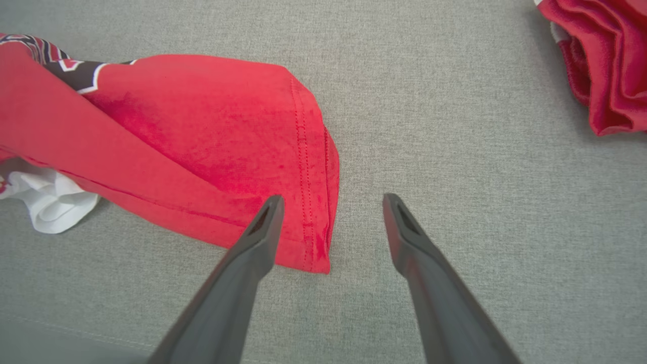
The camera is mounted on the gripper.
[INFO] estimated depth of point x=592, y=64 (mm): 156
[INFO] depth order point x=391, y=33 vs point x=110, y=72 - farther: point x=391, y=33
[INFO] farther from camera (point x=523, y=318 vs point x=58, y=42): point x=58, y=42
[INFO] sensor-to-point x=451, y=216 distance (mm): 170
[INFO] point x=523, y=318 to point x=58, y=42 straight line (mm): 481
